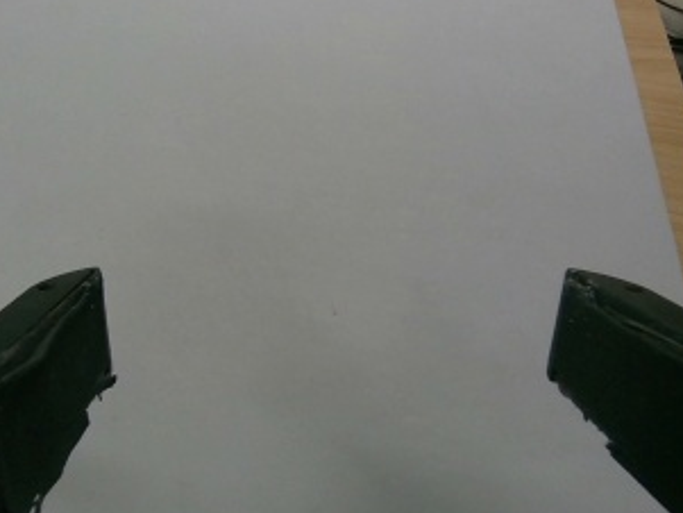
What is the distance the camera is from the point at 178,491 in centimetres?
12.4

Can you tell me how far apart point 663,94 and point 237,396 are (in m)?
0.28

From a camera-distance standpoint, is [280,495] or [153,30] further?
[153,30]

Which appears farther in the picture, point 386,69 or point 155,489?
point 386,69

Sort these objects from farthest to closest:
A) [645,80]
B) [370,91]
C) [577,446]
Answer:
[645,80] > [370,91] > [577,446]

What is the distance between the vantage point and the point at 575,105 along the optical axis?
241 millimetres

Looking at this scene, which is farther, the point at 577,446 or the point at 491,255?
the point at 491,255

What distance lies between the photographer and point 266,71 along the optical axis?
0.24 meters

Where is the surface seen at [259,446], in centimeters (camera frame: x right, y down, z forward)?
(-2.3, 5.2, 13.3)

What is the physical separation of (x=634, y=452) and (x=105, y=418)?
0.12 meters

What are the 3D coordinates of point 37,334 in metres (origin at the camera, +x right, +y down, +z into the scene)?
(-0.043, 0.011, 0.064)

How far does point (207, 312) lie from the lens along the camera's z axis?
156mm

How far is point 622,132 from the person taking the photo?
23.2cm

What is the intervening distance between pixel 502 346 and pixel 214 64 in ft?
0.60

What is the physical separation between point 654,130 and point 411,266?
17.3 centimetres

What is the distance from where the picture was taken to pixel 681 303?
179mm

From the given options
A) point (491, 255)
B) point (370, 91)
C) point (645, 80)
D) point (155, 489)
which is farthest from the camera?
point (645, 80)

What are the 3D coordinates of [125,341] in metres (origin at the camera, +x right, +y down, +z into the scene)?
(-0.067, 0.027, 0.146)

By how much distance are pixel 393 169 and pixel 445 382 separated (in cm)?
9.0

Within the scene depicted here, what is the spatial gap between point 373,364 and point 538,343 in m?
0.05

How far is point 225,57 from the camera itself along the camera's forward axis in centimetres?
24.1

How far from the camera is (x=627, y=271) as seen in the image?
0.606 ft

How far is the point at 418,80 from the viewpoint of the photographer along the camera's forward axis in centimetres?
24.3
